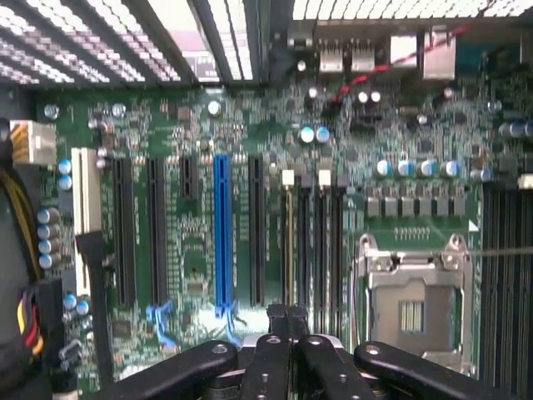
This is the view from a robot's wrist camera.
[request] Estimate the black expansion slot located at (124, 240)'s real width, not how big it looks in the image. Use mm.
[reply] 12 mm
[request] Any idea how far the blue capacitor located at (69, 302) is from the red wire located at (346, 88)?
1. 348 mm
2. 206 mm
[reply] 2. 206 mm
